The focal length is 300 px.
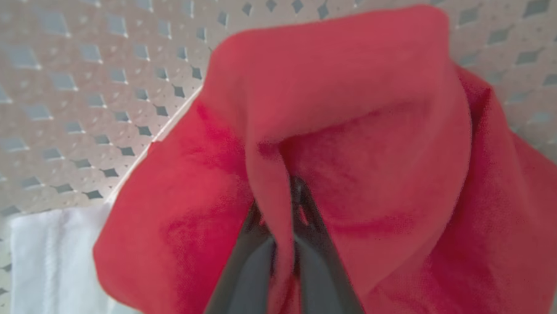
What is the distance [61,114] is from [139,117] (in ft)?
0.105

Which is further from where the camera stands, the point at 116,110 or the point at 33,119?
the point at 116,110

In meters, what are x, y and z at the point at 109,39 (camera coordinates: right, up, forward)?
(-0.050, 0.035, 0.090)

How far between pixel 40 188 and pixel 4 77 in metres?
0.044

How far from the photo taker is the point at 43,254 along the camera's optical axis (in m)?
0.116

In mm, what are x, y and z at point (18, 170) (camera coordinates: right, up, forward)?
(-80, -4, 90)

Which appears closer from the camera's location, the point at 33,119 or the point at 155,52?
the point at 33,119

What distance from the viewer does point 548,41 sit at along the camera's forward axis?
9.4 centimetres

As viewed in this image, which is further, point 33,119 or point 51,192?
point 51,192

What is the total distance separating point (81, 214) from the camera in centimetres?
12.5

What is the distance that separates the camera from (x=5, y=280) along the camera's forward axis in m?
0.105

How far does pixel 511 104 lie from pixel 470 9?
0.045m

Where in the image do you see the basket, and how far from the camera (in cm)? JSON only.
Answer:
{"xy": [34, 80], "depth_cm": 8.0}

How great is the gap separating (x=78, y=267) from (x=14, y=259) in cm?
2.7

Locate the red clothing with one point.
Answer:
[361, 111]

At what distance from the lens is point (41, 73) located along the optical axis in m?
0.080

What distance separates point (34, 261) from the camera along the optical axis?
113 millimetres

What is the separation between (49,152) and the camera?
0.096 metres

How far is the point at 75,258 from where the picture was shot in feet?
0.415
